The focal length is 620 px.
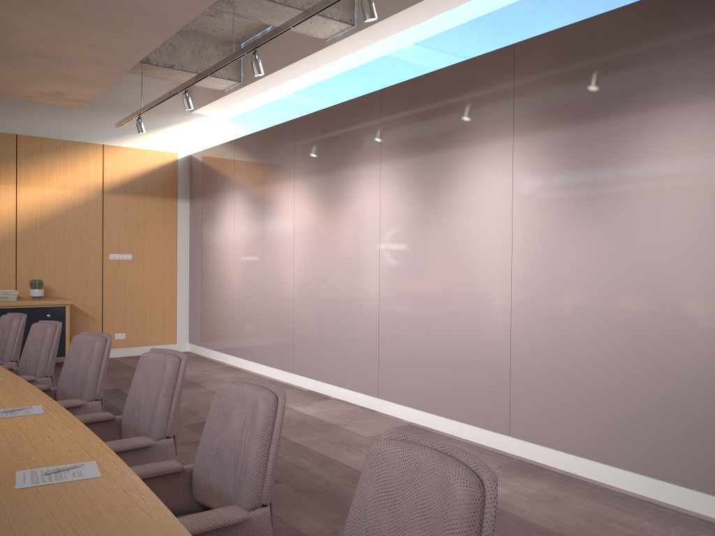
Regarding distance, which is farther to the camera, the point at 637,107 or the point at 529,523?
the point at 637,107

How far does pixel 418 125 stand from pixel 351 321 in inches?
80.0

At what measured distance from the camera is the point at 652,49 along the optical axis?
12.3ft

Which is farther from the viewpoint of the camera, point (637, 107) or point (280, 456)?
point (280, 456)

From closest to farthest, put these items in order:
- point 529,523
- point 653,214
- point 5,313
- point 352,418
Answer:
point 529,523 < point 653,214 < point 352,418 < point 5,313

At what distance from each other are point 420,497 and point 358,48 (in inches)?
230

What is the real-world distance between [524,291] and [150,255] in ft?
20.9

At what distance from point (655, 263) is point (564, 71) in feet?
4.78

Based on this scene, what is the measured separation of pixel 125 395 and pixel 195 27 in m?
4.44

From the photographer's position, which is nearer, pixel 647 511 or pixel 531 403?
pixel 647 511

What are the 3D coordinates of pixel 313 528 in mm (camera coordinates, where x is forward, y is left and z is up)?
(3278, 231, -1380)

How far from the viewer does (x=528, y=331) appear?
14.6ft

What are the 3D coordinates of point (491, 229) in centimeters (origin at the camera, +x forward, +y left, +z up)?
(474, -102, 30)

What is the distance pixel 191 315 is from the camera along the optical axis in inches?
373

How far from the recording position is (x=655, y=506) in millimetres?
3627

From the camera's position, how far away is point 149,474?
91.8 inches

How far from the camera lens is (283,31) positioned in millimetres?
4740

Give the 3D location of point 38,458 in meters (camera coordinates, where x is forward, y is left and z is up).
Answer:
(2.06, 1.06, -0.64)

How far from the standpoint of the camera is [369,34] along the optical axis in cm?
618

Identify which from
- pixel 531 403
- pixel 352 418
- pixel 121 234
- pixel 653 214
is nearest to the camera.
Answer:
pixel 653 214

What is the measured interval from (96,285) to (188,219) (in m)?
1.66

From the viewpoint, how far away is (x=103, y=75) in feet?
18.5

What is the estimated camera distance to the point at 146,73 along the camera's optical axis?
779cm
